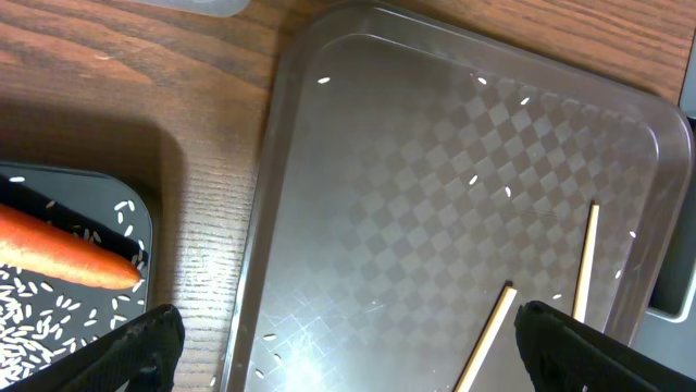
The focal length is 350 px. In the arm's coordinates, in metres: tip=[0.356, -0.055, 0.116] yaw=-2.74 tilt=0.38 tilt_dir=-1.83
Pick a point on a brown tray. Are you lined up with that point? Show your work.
Brown tray: at (450, 142)
Going straight down, the gripper lands at: (300, 221)
Error right in the image ≈ 0.094 m
Error up in the image ≈ 0.048 m
Image right, in the arm's axes = (cos(yaw), sin(yaw)) = (cos(-2.74), sin(-2.74)) = (-0.920, -0.391)
Image up, in the arm's axes = (-sin(yaw), cos(yaw)) = (0.391, -0.920)
Move = error right × image right + error up × image up = 0.094 × (-0.920, -0.391) + 0.048 × (0.391, -0.920) = (-0.068, -0.081) m
Target = tip + move = (0.356, -0.055) + (-0.068, -0.081) = (0.288, -0.136) m
Length of the move = √((-0.068)² + (-0.081)²) = 0.106 m
Lined up (within 0.02 m)? 0.106 ≥ 0.02, so no
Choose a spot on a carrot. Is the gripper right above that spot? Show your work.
Carrot: at (39, 248)
Going straight down, the gripper lands at: (300, 221)
Error right in the image ≈ -0.127 m
Error up in the image ≈ -0.004 m
Image right, in the arm's axes = (cos(yaw), sin(yaw)) = (cos(-2.74), sin(-2.74)) = (-0.920, -0.391)
Image up, in the arm's axes = (-sin(yaw), cos(yaw)) = (0.391, -0.920)
Move = error right × image right + error up × image up = -0.127 × (-0.920, -0.391) + (-0.004) × (0.391, -0.920) = (0.115, 0.053) m
Target = tip + move = (0.356, -0.055) + (0.115, 0.053) = (0.471, -0.002) m
Length of the move = √(0.115² + 0.053²) = 0.127 m
Lined up (within 0.02 m)? 0.127 ≥ 0.02, so no
